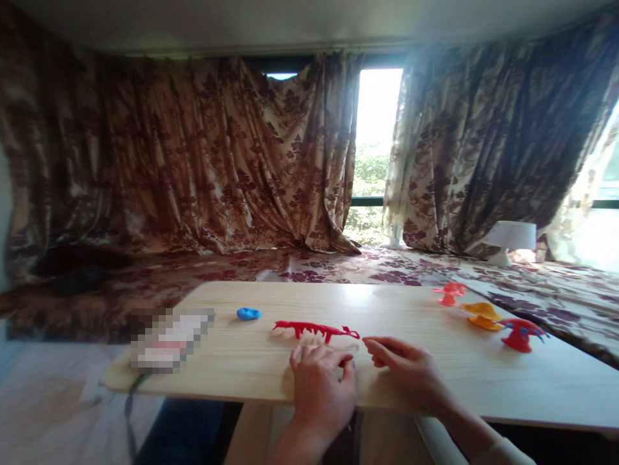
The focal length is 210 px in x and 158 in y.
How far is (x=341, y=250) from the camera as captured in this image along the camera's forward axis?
1558 millimetres

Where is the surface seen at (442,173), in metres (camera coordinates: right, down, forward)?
(0.870, -0.520, 1.534)

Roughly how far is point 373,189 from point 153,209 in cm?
777.0

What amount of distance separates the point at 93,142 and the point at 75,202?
518 millimetres

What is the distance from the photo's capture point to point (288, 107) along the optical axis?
1454mm

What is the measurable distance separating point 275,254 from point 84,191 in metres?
1.297

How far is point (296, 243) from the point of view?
166.3 cm

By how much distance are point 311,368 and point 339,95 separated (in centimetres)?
182.9

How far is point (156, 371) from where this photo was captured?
294mm

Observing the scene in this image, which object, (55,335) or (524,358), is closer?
(524,358)

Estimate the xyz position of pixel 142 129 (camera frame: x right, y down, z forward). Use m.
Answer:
(-1.139, -0.933, 1.263)

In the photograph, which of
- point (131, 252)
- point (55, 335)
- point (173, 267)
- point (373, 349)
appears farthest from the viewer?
point (131, 252)

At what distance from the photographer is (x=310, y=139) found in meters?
1.493

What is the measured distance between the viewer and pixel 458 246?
5.382ft

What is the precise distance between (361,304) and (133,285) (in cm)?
98.4

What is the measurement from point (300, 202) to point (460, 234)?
123.0cm

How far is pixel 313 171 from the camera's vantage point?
4.820 feet

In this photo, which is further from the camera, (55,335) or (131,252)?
(131,252)

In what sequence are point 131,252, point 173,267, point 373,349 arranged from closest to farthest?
point 373,349
point 173,267
point 131,252

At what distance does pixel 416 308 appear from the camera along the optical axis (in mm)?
541

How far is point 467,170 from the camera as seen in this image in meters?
1.612

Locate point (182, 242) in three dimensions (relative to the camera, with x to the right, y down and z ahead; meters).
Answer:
(-1.014, 0.107, 1.514)

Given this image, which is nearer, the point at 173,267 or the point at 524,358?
the point at 524,358
